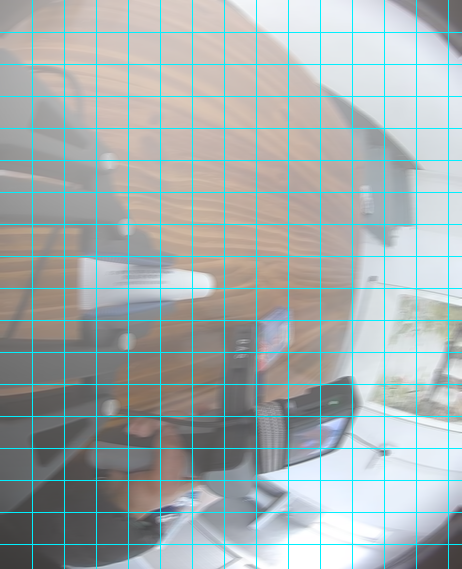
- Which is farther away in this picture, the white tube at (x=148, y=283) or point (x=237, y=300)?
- Point (x=237, y=300) is farther.
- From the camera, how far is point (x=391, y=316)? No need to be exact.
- It's about 966mm away.
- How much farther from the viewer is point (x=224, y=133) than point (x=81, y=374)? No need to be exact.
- 134mm behind.
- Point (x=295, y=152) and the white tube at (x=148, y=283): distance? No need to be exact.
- I'd say 287mm.
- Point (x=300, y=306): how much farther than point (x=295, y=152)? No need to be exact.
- Just about 71mm.
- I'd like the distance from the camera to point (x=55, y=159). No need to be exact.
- Approximately 40mm.
